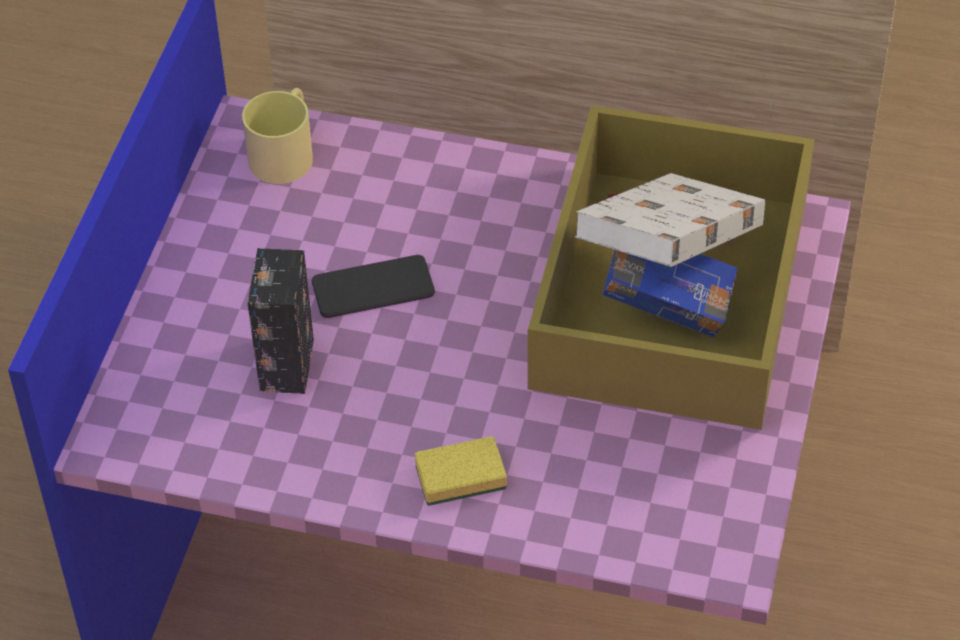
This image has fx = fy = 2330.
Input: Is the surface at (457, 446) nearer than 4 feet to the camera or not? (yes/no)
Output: no
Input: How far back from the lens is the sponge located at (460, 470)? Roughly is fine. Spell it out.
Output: nine feet
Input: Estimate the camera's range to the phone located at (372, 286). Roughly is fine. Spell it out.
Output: ten feet
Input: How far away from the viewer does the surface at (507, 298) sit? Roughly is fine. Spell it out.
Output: ten feet
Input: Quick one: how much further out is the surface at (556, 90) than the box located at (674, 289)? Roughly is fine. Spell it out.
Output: two feet
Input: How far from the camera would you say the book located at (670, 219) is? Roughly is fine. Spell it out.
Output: ten feet
